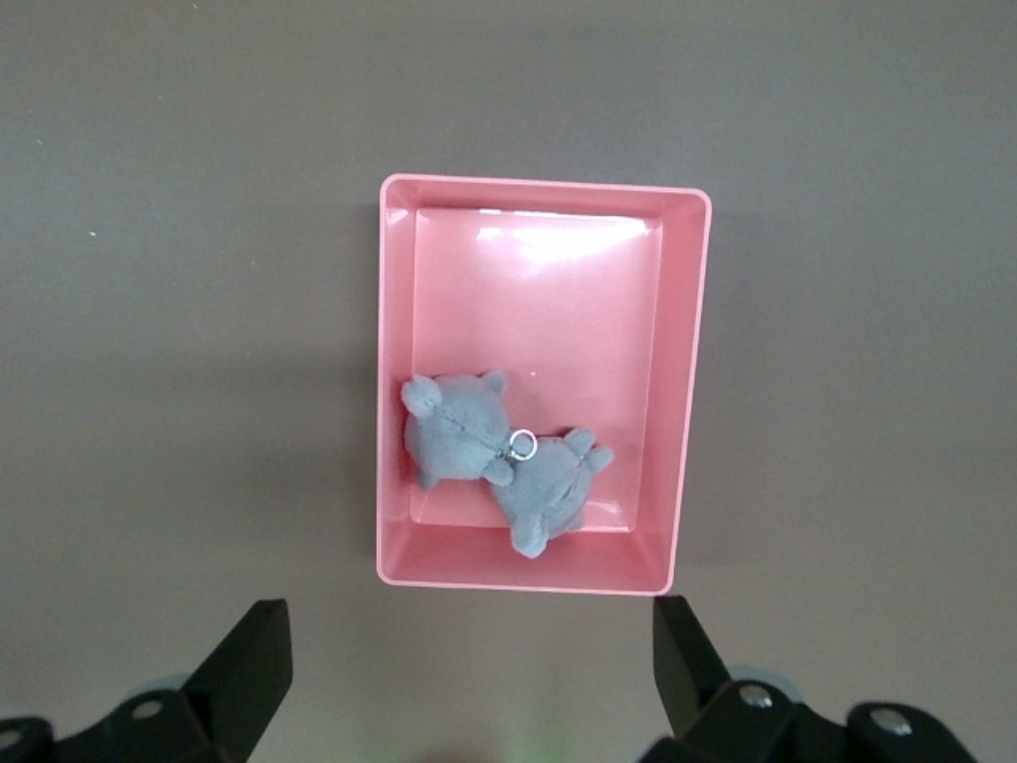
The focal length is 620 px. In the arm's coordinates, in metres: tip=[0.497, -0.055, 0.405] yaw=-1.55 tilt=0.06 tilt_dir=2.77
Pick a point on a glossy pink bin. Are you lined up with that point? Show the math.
Glossy pink bin: at (560, 285)
Where the gripper would land: (505, 376)
Offset right in the image ≈ 0.050 m
Offset up in the image ≈ 0.079 m
Image right, in the arm's axes = (cos(yaw), sin(yaw)) = (cos(-1.55), sin(-1.55)) = (0.021, -1.000)
Image up, in the arm's axes = (-sin(yaw), cos(yaw)) = (1.000, 0.021)
Move = offset right · image right + offset up · image up = 0.050 · (0.021, -1.000) + 0.079 · (1.000, 0.021) = (0.080, -0.048) m
New position = tip + move = (0.497, -0.055) + (0.080, -0.048) = (0.577, -0.103) m
Distance to move = √(0.080² + (-0.048)²) = 0.093 m
Lined up (within 0.02 m)? 0.093 ≥ 0.02, so no
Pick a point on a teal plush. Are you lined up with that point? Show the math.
Teal plush: at (456, 425)
Where the gripper would land: (505, 376)
Offset right in the image ≈ -0.039 m
Offset up in the image ≈ -0.031 m
Image right, in the arm's axes = (cos(yaw), sin(yaw)) = (cos(-1.55), sin(-1.55)) = (0.021, -1.000)
Image up, in the arm's axes = (-sin(yaw), cos(yaw)) = (1.000, 0.021)
Move = offset right · image right + offset up · image up = -0.039 · (0.021, -1.000) + (-0.031) · (1.000, 0.021) = (-0.032, 0.038) m
New position = tip + move = (0.497, -0.055) + (-0.032, 0.038) = (0.465, -0.017) m
Distance to move = √((-0.032)² + 0.038²) = 0.050 m
Lined up (within 0.02 m)? 0.050 ≥ 0.02, so no
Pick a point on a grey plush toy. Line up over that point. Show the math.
Grey plush toy: at (542, 501)
Where the gripper would land: (505, 376)
Offset right in the image ≈ 0.030 m
Offset up in the image ≈ -0.098 m
Image right, in the arm's axes = (cos(yaw), sin(yaw)) = (cos(-1.55), sin(-1.55)) = (0.021, -1.000)
Image up, in the arm's axes = (-sin(yaw), cos(yaw)) = (1.000, 0.021)
Move = offset right · image right + offset up · image up = 0.030 · (0.021, -1.000) + (-0.098) · (1.000, 0.021) = (-0.097, -0.032) m
New position = tip + move = (0.497, -0.055) + (-0.097, -0.032) = (0.400, -0.087) m
Distance to move = √((-0.097)² + (-0.032)²) = 0.102 m
Lined up before moving (within 0.02 m)? 0.102 ≥ 0.02, so no
